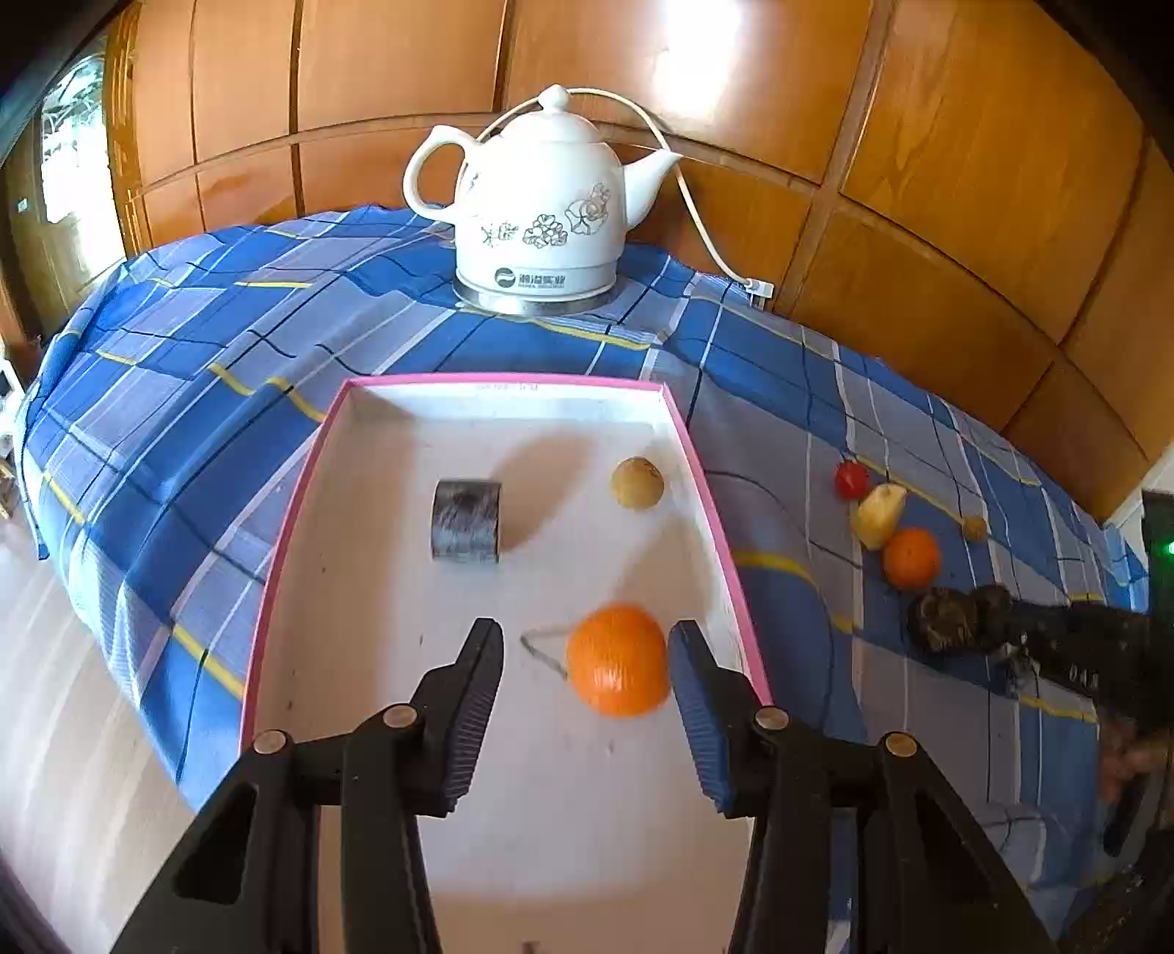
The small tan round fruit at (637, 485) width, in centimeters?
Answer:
My estimate is 2.6 centimeters.
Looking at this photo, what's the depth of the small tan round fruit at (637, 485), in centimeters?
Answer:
Looks like 21.3 centimeters.
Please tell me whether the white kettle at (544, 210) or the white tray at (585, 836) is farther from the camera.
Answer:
The farther one is the white kettle.
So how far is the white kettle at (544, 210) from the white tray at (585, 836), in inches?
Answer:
Just about 14.6 inches.
